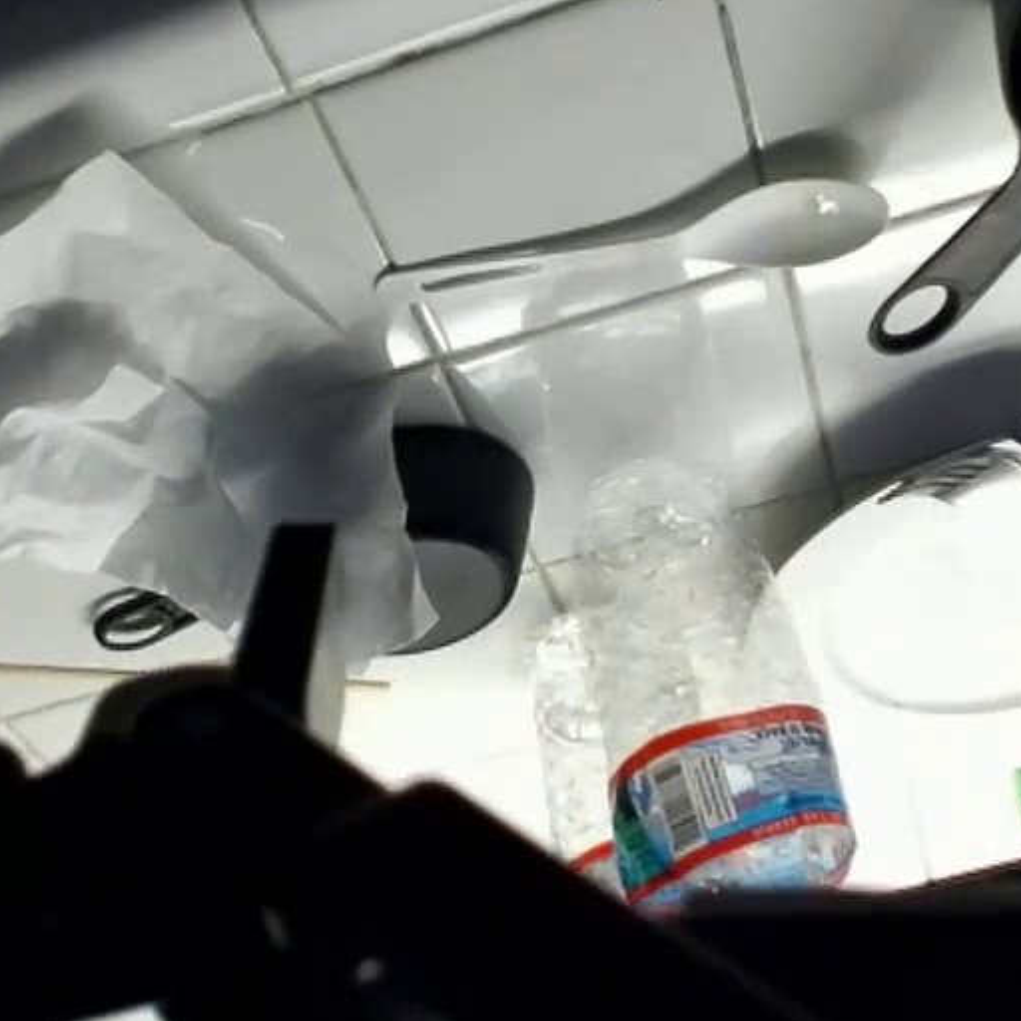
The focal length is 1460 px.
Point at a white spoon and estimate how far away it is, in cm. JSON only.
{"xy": [798, 222], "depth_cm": 43.1}
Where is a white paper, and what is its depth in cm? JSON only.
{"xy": [106, 411], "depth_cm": 46.5}
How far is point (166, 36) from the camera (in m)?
0.378
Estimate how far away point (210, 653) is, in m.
0.555
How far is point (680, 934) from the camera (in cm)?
8.6
